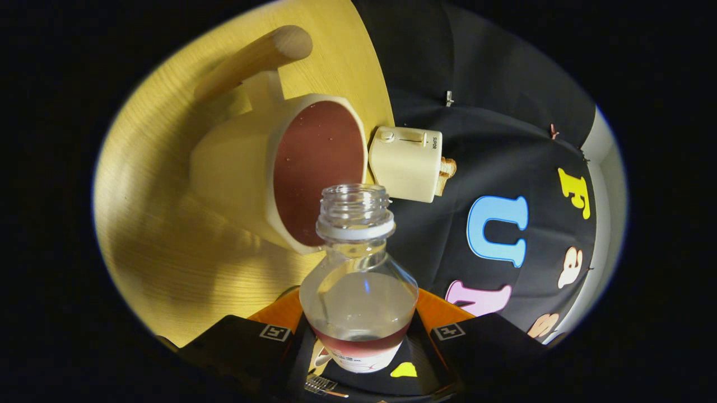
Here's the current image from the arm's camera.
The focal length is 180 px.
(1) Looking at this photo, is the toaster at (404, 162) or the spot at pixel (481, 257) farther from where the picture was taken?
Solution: Of the toaster at (404, 162) and the spot at pixel (481, 257), the more distant from the viewpoint is the spot at pixel (481, 257).
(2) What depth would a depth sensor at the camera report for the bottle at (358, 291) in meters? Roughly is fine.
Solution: The distance between the lens and the bottle at (358, 291) is 0.08 meters.
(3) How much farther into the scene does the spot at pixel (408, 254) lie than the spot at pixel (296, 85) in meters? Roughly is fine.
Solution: Relative to the camera, the spot at pixel (408, 254) is deeper than the spot at pixel (296, 85) by 0.48 meters.
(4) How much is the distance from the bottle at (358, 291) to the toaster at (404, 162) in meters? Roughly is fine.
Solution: The segment joining the bottle at (358, 291) and the toaster at (404, 162) has a length of 0.33 meters.
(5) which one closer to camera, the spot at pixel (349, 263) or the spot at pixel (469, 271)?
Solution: Comparing the spot at pixel (349, 263) and the spot at pixel (469, 271), the smaller distance from the camera belongs to the spot at pixel (349, 263).
